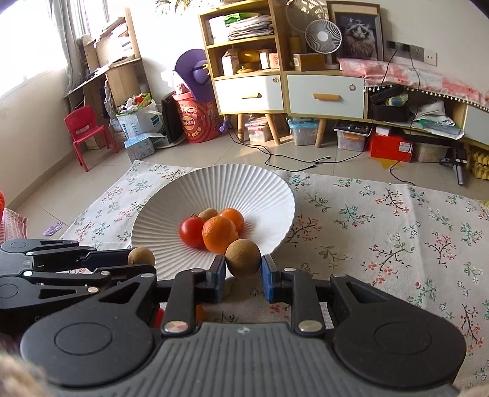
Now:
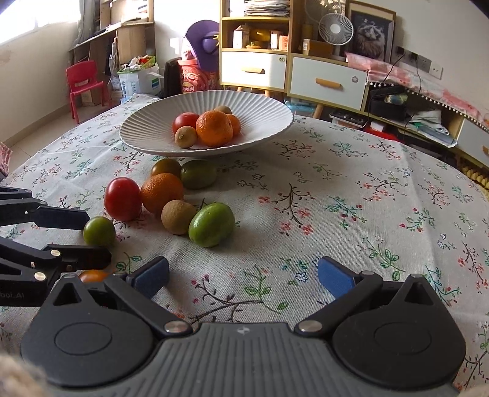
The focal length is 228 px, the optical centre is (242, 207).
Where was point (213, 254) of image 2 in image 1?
hidden
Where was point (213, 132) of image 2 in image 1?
[219, 241]
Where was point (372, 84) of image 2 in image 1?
[370, 89]
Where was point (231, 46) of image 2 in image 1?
[222, 73]
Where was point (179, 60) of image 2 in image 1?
[174, 94]
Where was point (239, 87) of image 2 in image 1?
[239, 115]
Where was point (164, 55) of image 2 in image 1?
[158, 90]
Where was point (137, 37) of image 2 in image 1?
[128, 75]
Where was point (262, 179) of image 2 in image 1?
hidden
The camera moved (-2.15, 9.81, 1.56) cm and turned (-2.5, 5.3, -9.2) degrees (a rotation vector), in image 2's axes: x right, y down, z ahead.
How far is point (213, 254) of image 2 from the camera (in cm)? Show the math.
Match in image 1: hidden, so can't triangulate
Depth ~ 15.4 cm
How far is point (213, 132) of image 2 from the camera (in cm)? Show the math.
Match in image 1: (219, 241)
Lens distortion: small
With the camera's turn undone = (219, 241) rotated by (2.5, -5.3, 9.2) degrees = (193, 226)
Parallax in y = 226 - 132 = 94 px
Pixels from centre = 226 - 207 = 19 px
Depth = (focal length * move down - pixels from centre * move ahead) / parallax = (228 * 9.81 - 19 * 1.56) / 94 = (2236.68 - 29.64) / 94 = 2207.04 / 94 = 23.5 cm
